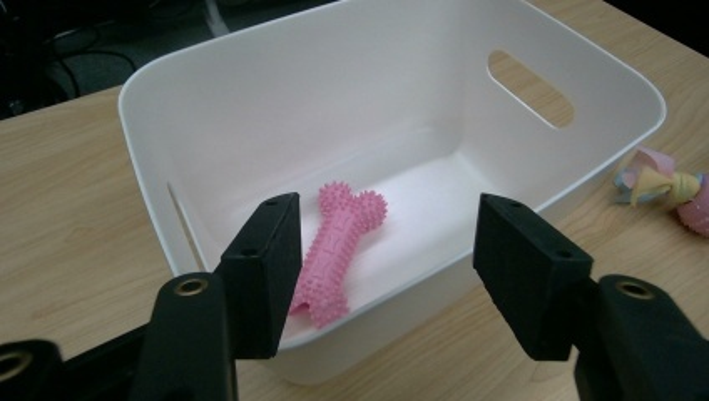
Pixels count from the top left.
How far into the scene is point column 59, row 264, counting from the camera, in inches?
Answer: 11
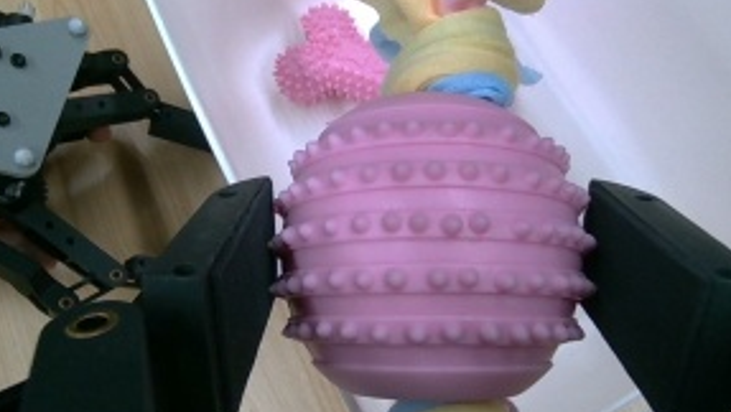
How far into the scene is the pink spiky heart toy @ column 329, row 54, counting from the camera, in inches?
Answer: 11
